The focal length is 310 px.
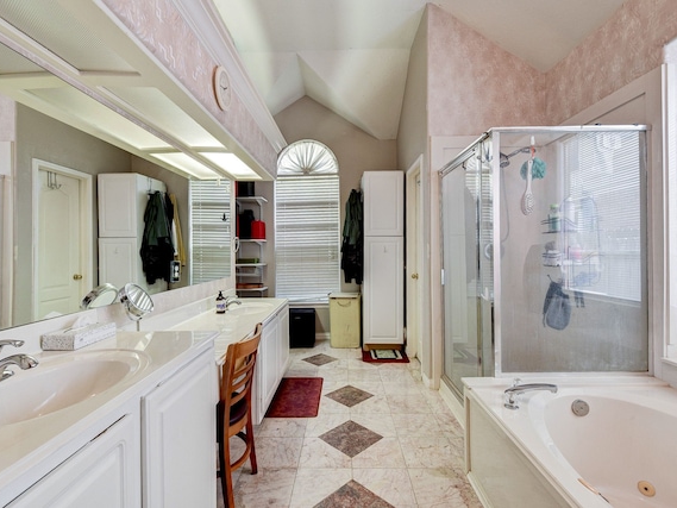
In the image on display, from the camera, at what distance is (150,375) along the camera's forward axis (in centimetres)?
88

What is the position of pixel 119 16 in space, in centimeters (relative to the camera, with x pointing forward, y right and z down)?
(93, -66, -72)

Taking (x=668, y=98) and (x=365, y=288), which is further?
(x=365, y=288)

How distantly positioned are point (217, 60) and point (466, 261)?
1.97 metres

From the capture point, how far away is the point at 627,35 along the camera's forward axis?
1.77m

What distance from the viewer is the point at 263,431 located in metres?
2.05

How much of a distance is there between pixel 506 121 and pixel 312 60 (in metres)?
1.97

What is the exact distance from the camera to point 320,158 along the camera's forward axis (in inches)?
164

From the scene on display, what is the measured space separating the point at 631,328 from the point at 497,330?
73 centimetres

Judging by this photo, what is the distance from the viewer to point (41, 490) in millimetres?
544

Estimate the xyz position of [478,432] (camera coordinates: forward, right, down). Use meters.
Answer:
(1.50, 0.67, 0.85)

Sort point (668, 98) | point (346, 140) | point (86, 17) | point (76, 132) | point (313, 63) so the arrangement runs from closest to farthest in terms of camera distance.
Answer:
1. point (86, 17)
2. point (76, 132)
3. point (668, 98)
4. point (313, 63)
5. point (346, 140)

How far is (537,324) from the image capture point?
202cm

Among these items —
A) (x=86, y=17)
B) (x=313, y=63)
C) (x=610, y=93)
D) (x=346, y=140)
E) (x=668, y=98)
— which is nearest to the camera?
(x=86, y=17)

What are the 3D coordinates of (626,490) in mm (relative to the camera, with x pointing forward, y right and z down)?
(1372, 1250, 1029)

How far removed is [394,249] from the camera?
3.52m

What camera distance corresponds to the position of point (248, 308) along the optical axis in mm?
2587

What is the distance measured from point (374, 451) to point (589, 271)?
1.69 m

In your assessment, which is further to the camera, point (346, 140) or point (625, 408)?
point (346, 140)

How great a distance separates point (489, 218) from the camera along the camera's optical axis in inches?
73.4

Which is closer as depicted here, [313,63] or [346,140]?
[313,63]

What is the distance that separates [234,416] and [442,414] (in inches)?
58.9

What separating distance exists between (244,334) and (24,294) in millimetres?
970
